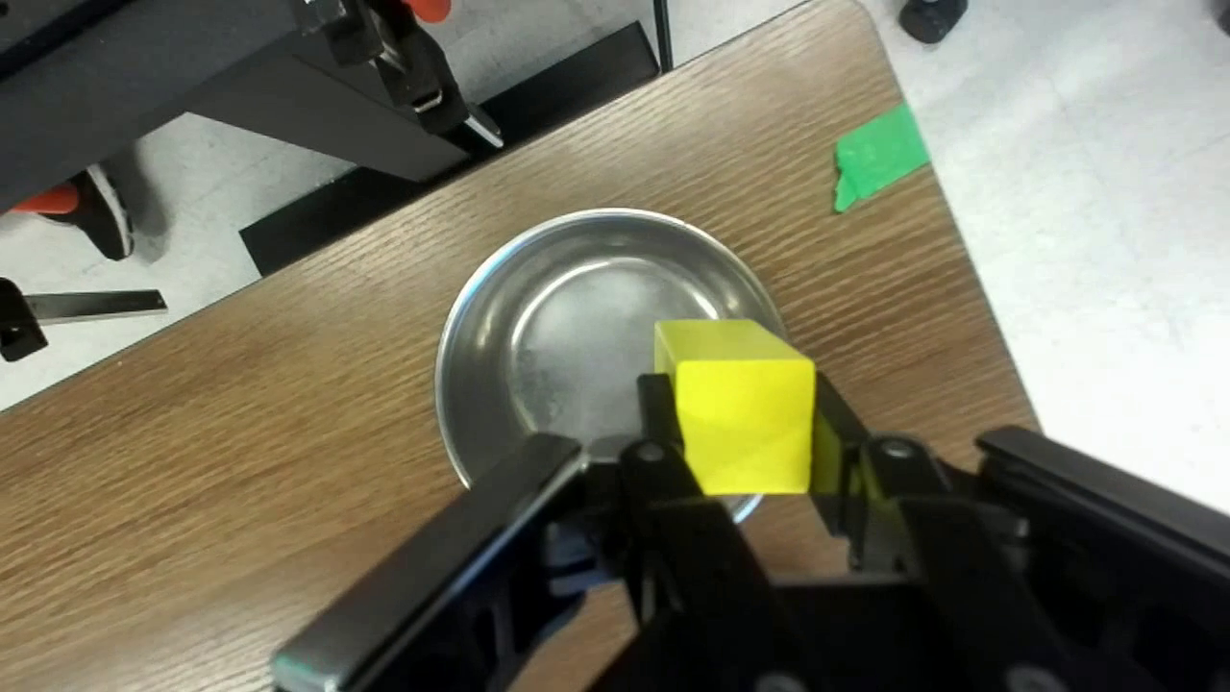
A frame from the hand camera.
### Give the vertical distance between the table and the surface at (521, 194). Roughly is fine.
about 0 cm

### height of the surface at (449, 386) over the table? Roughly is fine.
about 5 cm

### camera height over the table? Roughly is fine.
about 27 cm

